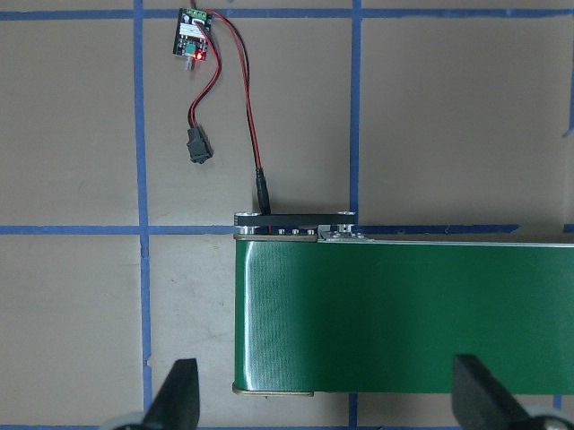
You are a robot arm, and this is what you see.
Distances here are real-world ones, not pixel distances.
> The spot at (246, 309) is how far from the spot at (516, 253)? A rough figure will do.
11 in
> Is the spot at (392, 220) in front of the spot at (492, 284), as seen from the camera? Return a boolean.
false
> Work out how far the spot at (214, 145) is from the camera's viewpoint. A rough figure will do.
18 in
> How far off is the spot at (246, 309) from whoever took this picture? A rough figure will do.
16 in
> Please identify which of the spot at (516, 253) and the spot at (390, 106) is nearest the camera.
the spot at (516, 253)
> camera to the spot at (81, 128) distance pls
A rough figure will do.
18 in
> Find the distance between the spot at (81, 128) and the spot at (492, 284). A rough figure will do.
18 in
